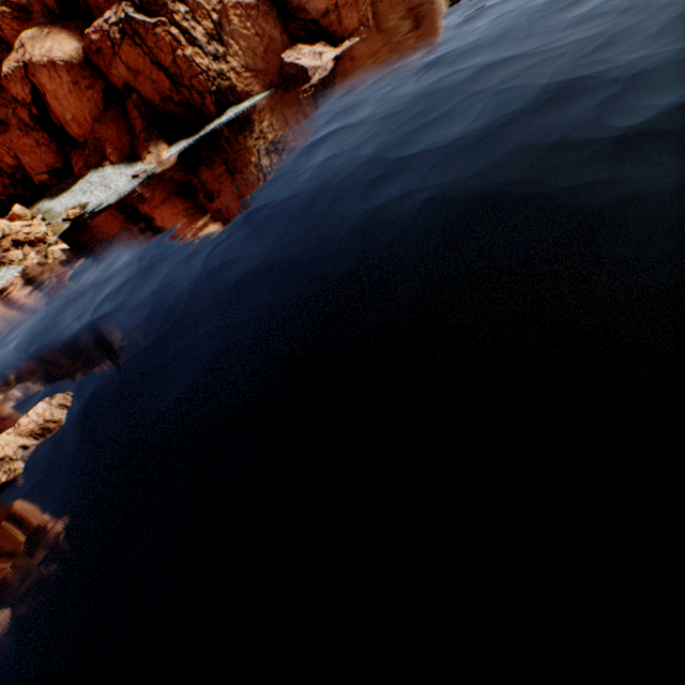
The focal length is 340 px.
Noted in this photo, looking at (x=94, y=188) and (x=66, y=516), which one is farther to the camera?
(x=94, y=188)

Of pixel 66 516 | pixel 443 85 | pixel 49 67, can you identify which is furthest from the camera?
pixel 49 67

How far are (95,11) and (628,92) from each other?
69.6 meters

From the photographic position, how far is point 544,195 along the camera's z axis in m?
12.1

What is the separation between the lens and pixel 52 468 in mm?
13352

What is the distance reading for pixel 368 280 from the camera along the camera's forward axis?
13.0m

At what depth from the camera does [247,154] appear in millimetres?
31016

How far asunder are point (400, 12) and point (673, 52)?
44.6 meters

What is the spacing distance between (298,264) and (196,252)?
9331mm

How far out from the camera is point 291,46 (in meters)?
46.5

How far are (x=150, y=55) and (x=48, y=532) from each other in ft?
184

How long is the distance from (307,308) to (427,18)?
140ft

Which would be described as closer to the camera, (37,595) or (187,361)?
(37,595)

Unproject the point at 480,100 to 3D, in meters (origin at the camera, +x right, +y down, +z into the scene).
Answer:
(7.71, -13.59, 19.20)

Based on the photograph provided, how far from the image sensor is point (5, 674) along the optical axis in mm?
8719

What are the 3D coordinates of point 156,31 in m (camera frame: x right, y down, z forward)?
(-23.03, -38.55, 42.47)

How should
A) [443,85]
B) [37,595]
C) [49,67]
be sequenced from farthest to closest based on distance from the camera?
[49,67] → [443,85] → [37,595]

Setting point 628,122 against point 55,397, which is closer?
point 628,122

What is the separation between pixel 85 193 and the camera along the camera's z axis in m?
47.5

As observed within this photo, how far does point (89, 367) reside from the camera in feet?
56.9

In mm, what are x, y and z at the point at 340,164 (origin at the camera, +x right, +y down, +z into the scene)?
(-99, -11016, 21172)

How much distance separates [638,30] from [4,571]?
3486cm

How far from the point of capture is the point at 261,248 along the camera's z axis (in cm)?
1816
